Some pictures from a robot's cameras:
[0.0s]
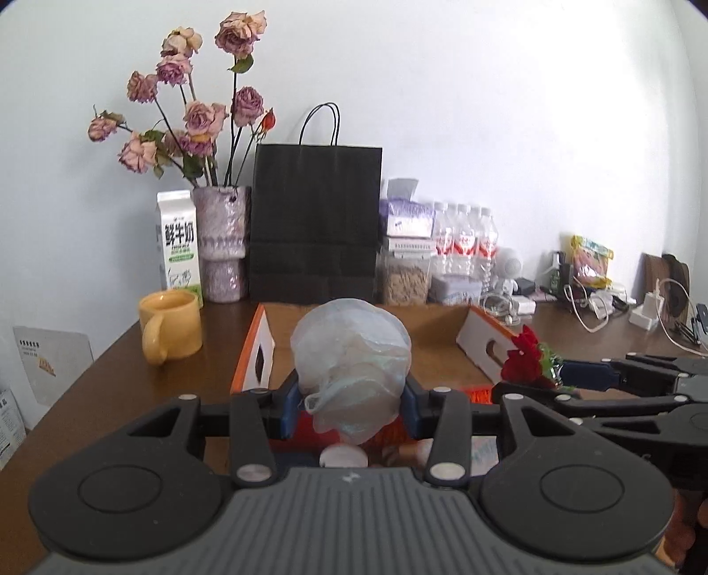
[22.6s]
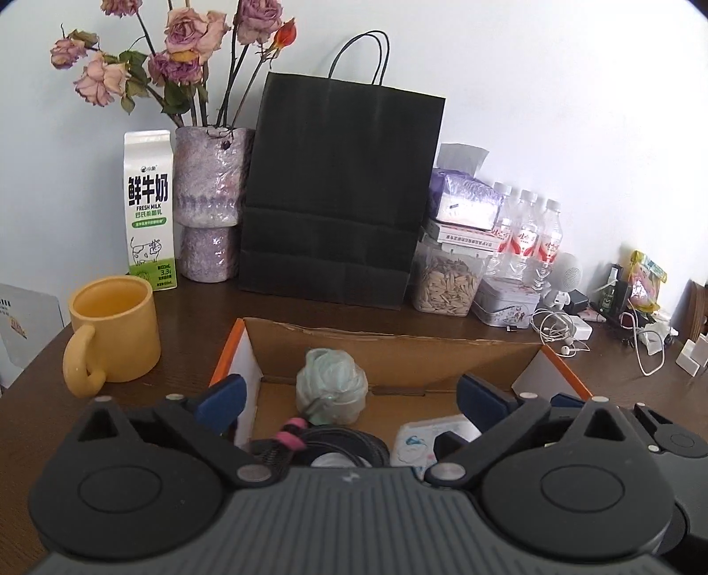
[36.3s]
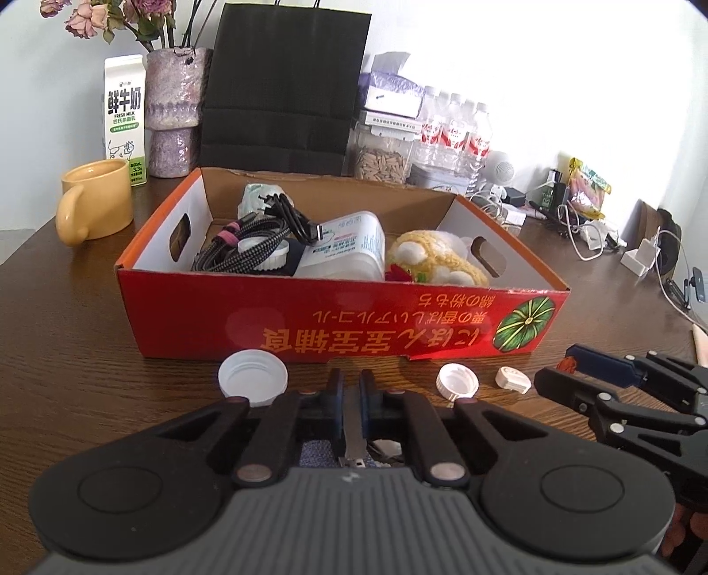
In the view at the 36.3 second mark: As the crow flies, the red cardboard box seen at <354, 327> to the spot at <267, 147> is 43.2 cm.
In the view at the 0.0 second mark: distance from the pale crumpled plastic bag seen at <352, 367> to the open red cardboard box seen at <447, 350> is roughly 41.4 cm
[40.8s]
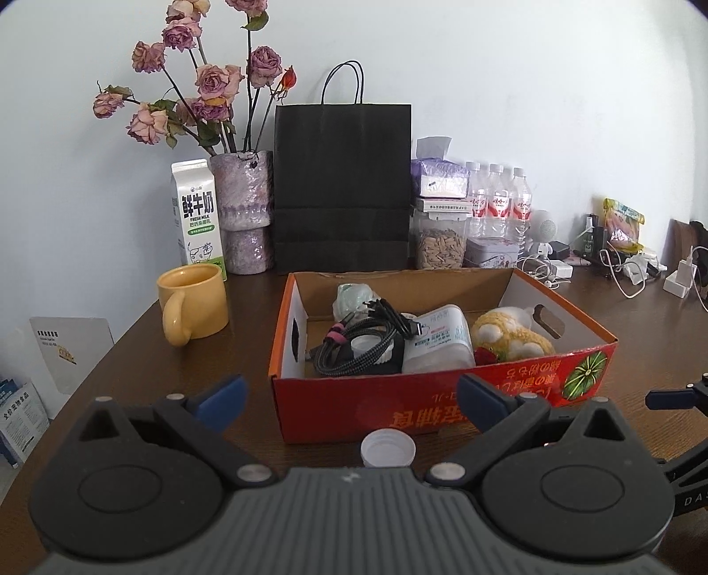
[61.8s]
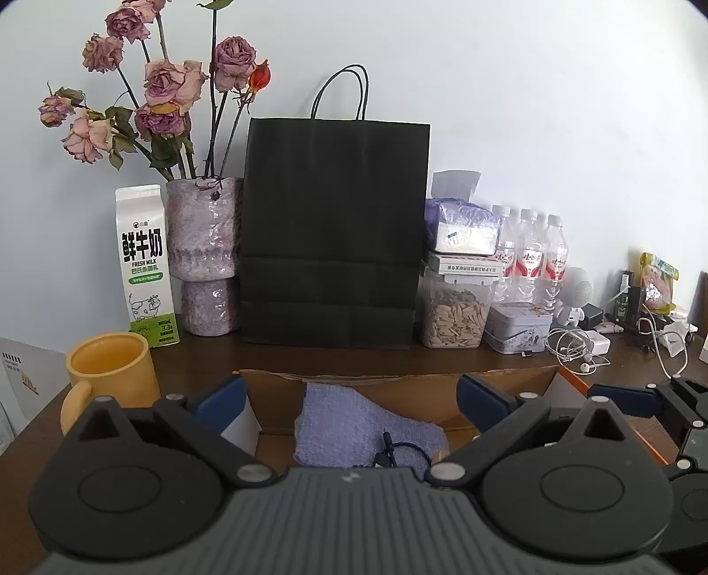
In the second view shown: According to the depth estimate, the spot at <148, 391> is 26.6 cm from the camera.
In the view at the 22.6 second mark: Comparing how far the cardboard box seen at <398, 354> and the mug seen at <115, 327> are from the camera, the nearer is the mug.
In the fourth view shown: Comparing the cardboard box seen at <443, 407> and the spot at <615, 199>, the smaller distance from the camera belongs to the cardboard box seen at <443, 407>.
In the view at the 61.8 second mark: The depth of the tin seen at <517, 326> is 46.8 cm.
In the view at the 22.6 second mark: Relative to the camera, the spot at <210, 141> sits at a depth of 38.5 cm.
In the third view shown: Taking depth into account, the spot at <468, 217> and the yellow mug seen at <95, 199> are 44.0 cm apart.
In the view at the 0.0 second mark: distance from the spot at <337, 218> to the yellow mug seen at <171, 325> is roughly 37.2 cm
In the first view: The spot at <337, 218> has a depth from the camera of 63.4 cm.
